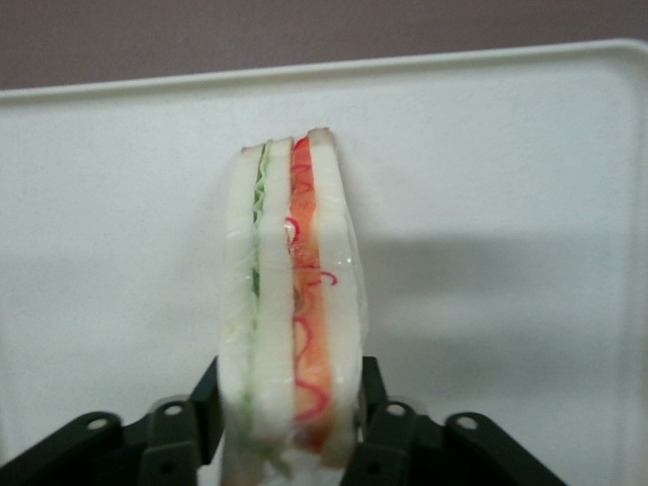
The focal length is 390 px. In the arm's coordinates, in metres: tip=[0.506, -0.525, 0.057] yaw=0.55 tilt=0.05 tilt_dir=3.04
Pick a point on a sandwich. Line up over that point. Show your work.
Sandwich: at (295, 305)
Going straight down, the gripper lands at: (297, 374)
Error right in the image ≈ 0.003 m
Error up in the image ≈ 0.037 m
Image right, in the arm's axes = (cos(yaw), sin(yaw)) = (cos(0.55), sin(0.55)) = (0.853, 0.523)
Image up, in the arm's axes = (-sin(yaw), cos(yaw)) = (-0.523, 0.853)
Move = error right × image right + error up × image up = 0.003 × (0.853, 0.523) + 0.037 × (-0.523, 0.853) = (-0.017, 0.033) m
Target = tip + move = (0.506, -0.525) + (-0.017, 0.033) = (0.489, -0.492) m
Length of the move = √((-0.017)² + 0.033²) = 0.037 m
Lined up already (within 0.02 m)? 0.037 ≥ 0.02, so no
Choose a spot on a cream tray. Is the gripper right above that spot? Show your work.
Cream tray: at (486, 203)
Going straight down, the gripper lands at: (297, 374)
Error right in the image ≈ 0.092 m
Error up in the image ≈ 0.069 m
Image right, in the arm's axes = (cos(yaw), sin(yaw)) = (cos(0.55), sin(0.55)) = (0.853, 0.523)
Image up, in the arm's axes = (-sin(yaw), cos(yaw)) = (-0.523, 0.853)
Move = error right × image right + error up × image up = 0.092 × (0.853, 0.523) + 0.069 × (-0.523, 0.853) = (0.042, 0.107) m
Target = tip + move = (0.506, -0.525) + (0.042, 0.107) = (0.548, -0.418) m
Length of the move = √(0.042² + 0.107²) = 0.115 m
Lined up (within 0.02 m)? 0.115 ≥ 0.02, so no
